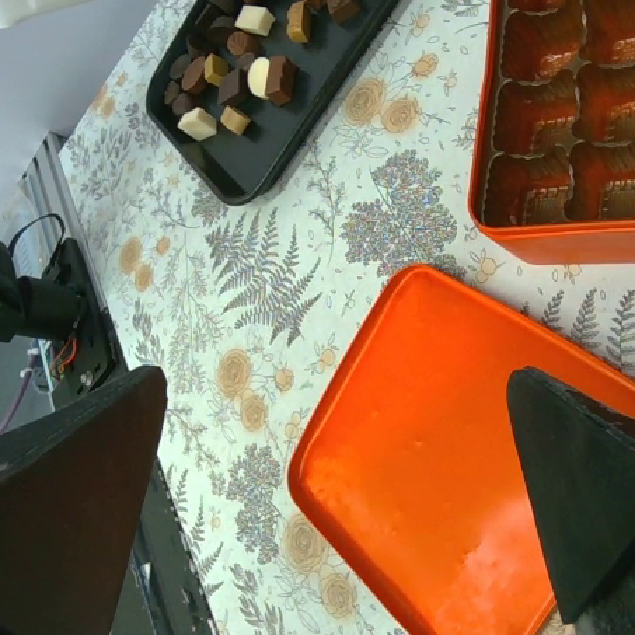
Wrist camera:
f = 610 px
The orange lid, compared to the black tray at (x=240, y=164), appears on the right side in the image.
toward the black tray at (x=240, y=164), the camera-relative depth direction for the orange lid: farther
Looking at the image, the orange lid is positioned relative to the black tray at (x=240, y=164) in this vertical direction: down.
